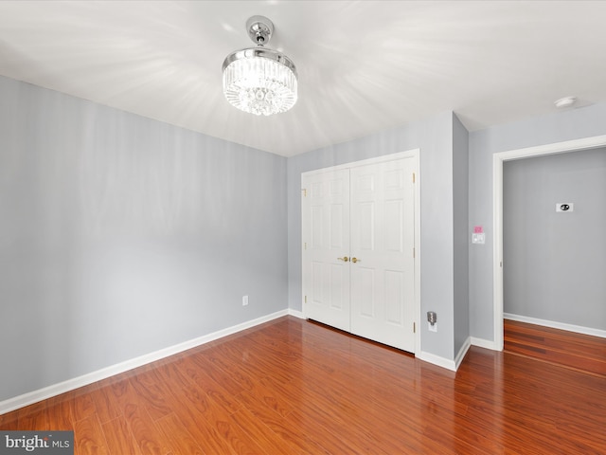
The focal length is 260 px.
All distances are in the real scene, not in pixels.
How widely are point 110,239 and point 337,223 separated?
8.20 feet

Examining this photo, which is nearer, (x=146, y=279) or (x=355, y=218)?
(x=146, y=279)

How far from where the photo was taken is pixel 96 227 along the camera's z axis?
2346 millimetres

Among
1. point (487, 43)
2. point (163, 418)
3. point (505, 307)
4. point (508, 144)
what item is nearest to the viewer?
point (487, 43)

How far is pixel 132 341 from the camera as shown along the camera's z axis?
2545 mm

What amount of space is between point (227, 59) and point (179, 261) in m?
2.18

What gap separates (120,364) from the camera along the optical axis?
2.46m

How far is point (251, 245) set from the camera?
11.8 feet

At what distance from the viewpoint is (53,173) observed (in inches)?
85.0

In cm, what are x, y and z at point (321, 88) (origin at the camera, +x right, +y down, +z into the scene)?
(15, -111, 209)

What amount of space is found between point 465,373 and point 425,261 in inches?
42.4

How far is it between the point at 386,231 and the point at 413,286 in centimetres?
66

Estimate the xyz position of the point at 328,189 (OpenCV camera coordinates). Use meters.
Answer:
(0.35, -0.53, 3.58)

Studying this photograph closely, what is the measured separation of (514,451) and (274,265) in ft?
9.88

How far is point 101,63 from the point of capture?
5.90ft

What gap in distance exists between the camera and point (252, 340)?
315 cm

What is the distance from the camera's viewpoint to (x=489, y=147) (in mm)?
2914

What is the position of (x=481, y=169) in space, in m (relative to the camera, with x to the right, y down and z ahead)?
(2.03, -0.66, 2.96)

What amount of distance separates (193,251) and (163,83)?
1709 mm

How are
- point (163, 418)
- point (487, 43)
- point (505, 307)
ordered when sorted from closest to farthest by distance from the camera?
point (487, 43), point (163, 418), point (505, 307)

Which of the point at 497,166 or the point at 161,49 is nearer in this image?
the point at 161,49

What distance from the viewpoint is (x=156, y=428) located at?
180 centimetres
